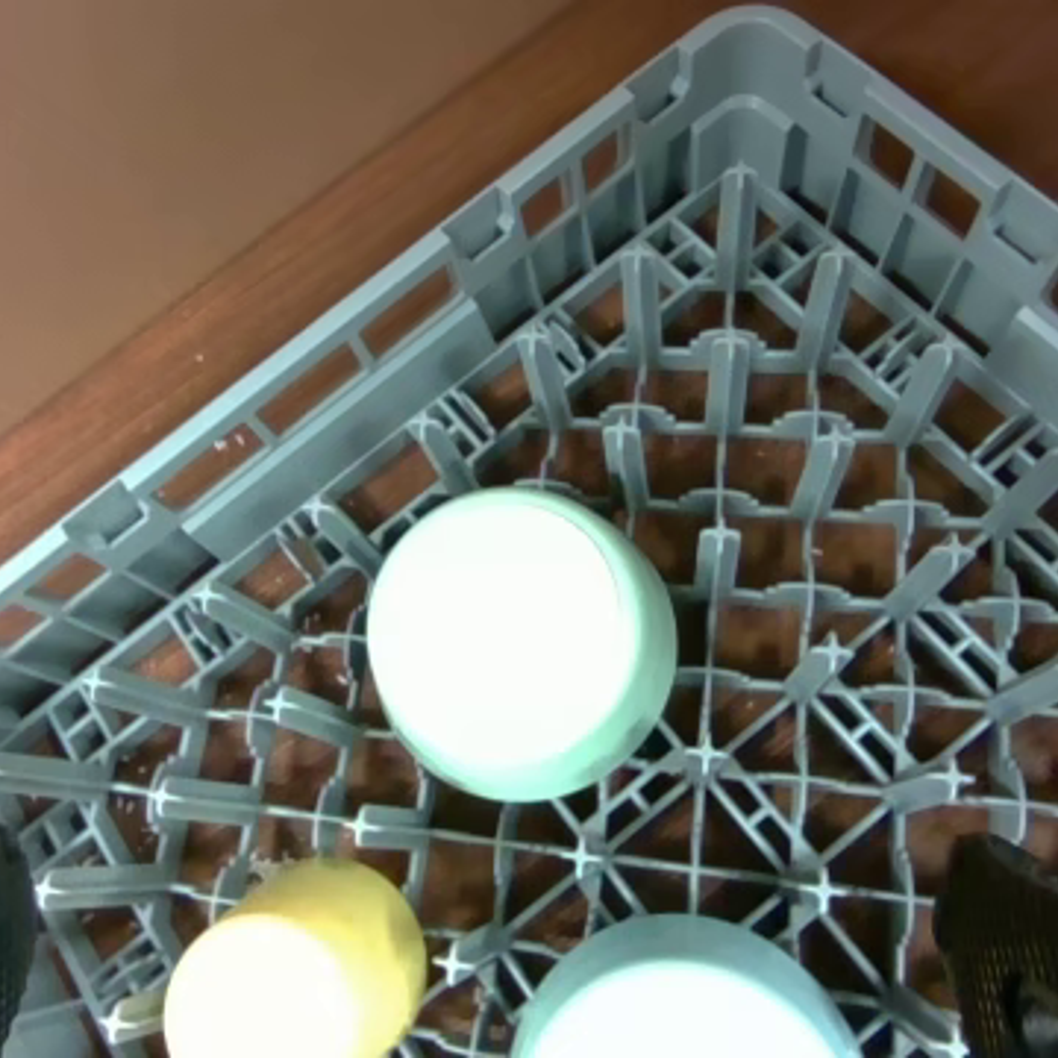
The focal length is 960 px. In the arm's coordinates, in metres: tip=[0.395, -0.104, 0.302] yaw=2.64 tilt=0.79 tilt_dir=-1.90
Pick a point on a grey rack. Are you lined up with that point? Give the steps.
Grey rack: at (145, 530)
Where the gripper would land, going straight down: (619, 877)
Gap right in the picture ≈ -0.186 m
Gap up in the picture ≈ 0.134 m
Picture right, in the arm's axes = (cos(yaw), sin(yaw)) = (cos(2.64), sin(2.64)) = (-0.877, 0.481)
Picture up, in the arm's axes = (-sin(yaw), cos(yaw)) = (-0.481, -0.877)
Move = gap right · picture right + gap up · picture up = -0.186 · (-0.877, 0.481) + 0.134 · (-0.481, -0.877) = (0.099, -0.207) m
New position = tip + move = (0.395, -0.104) + (0.099, -0.207) = (0.494, -0.311) m
Length of the move = √(0.099² + (-0.207)²) = 0.229 m
Lined up (within 0.02 m)? 0.229 ≥ 0.02, so no
